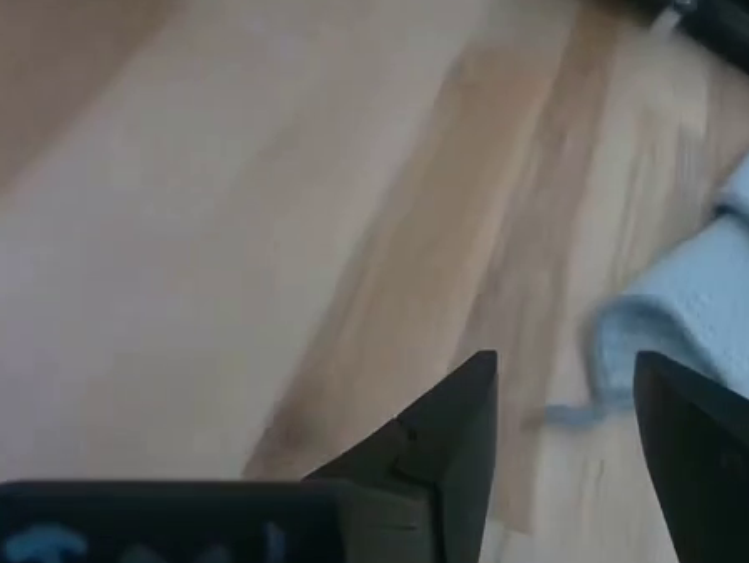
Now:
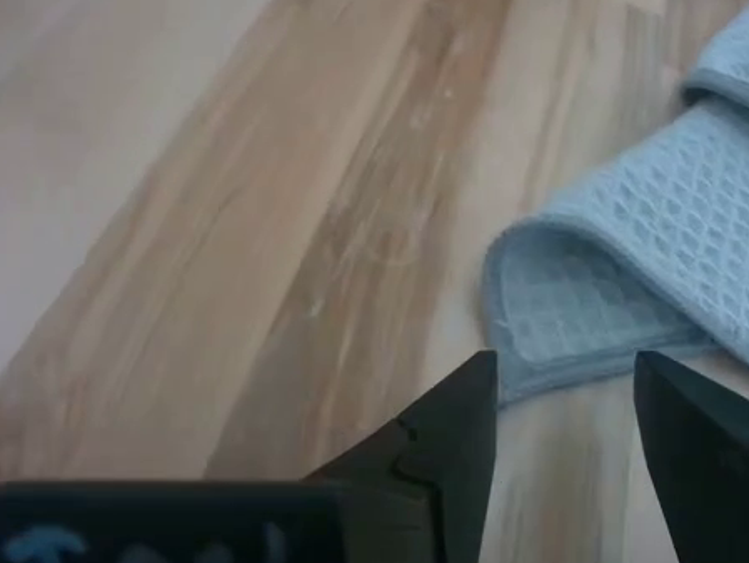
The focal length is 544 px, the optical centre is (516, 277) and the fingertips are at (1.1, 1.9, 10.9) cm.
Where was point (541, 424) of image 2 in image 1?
[621, 433]
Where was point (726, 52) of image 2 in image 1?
[747, 181]
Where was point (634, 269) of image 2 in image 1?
[686, 336]
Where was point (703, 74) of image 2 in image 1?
[733, 199]
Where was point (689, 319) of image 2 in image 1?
[714, 372]
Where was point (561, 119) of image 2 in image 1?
[634, 214]
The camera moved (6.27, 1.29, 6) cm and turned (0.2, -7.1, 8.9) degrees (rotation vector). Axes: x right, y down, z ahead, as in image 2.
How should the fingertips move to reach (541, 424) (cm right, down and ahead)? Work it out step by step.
In image 1: (621, 433)
Lens distortion: small
Without the rotation = (621, 433) rotated by (-0.2, 7.1, -8.9) degrees = (717, 416)
Parallax in x = 717 - 541 = 176 px
Pixels from centre = 717 - 516 = 201 px
Depth = (focal length * move right - pixels from centre * move ahead) / parallax = (544 * 6.27 - 201 * 6) / 176 = (3410.88 - 1206) / 176 = 2204.88 / 176 = 12.5 cm
Right of the camera = (x - centre x) * depth / focal length = (541 - 516) * 12.5 / 544 = 0.6 cm
Down from the camera = (y - centre y) * depth / focal length = (424 - 277) * 12.5 / 544 = 3.4 cm
Offset = (right, down, depth) - fingertips = (0.6, 3.4, 12.5) - (1.1, 1.9, 10.9) = (-0.5, 1.5, 1.6) cm
Would closing now pinch that exact spot? no
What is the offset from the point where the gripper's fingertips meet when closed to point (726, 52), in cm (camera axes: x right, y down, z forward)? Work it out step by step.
In image 1: (747, 181)
Lens distortion: small
Without the rotation = (747, 181) rotated by (-0.2, 7.1, -8.9) degrees = (812, 135)
Parallax in x = 812 - 726 = 86 px
Pixels from centre = 812 - 516 = 296 px
Depth = (focal length * move right - pixels from centre * move ahead) / parallax = (544 * 6.27 - 296 * 6) / 86 = (3410.88 - 1776) / 86 = 1634.88 / 86 = 19.0 cm
Right of the camera = (x - centre x) * depth / focal length = (726 - 516) * 19.0 / 544 = 7.3 cm
Down from the camera = (y - centre y) * depth / focal length = (52 - 277) * 19.0 / 544 = -7.9 cm
Offset = (right, down, depth) - fingertips = (7.3, -7.9, 19.0) - (1.1, 1.9, 10.9) = (6.2, -9.8, 8.1) cm
Would closing now pinch that exact spot? no
